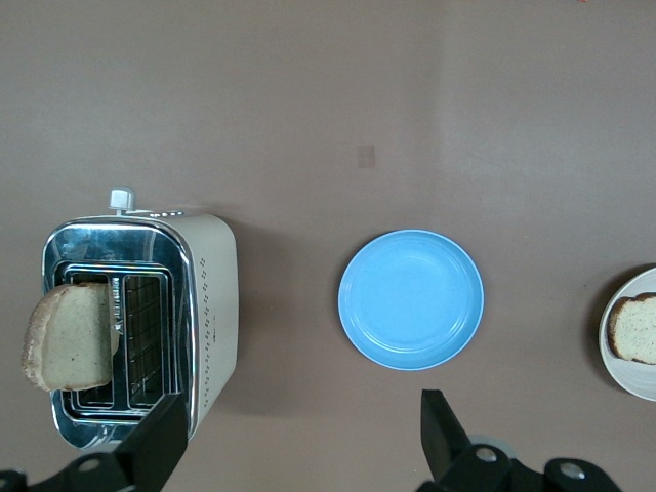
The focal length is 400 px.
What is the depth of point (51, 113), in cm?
54.3
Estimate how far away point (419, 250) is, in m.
0.549
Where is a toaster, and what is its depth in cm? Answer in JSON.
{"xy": [165, 263], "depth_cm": 38.0}
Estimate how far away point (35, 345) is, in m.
0.336
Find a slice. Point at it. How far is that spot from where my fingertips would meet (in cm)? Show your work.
Where the fingertips would meet: at (306, 400), depth ≈ 16.4 cm
Slice: at (631, 325), depth ≈ 54.5 cm
Ahead = object depth - fingertip depth = 54.5 - 16.4 = 38.1 cm
Right of the fingertips ≈ 42.7 cm
Down from the fingertips ≈ 4.2 cm
Total distance = √(ahead² + right² + down²) = √(38.1² + 42.7² + 4.2²) = 57.4 cm
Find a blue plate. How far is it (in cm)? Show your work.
Pixel: (411, 289)
Edges: (338, 299), (483, 299)
Span in the image = 483 - 338 = 145 px
Actual span ≈ 20.0 cm
Distance = focal length × actual span / span in the image = 400 × 20.0 / 145 = 55.2 cm
